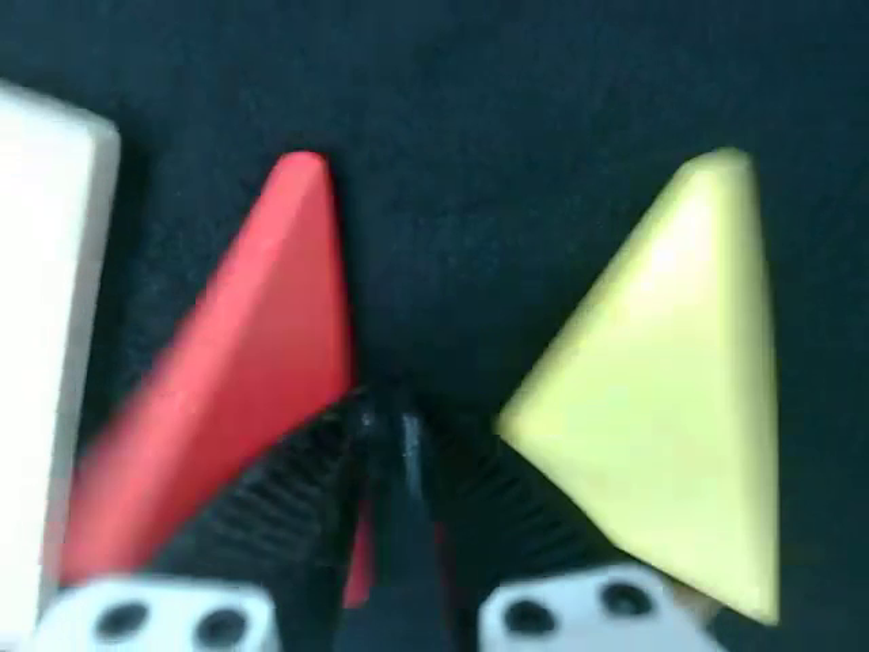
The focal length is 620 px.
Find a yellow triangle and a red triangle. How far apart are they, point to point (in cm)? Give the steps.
Yellow triangle: at (644, 413), depth ≈ 11.2 cm
Red triangle: at (258, 359), depth ≈ 10.5 cm
Difference across the image ≈ 6.9 cm
Depth difference = 11.2 - 10.5 = 0.7 cm
Straight-line distance = √(difference across the image² + depth difference²) = √(6.9² + 0.7²) = 6.9 cm
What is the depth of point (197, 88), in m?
0.094
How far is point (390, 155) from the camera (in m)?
0.097
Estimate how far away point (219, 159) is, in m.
0.098
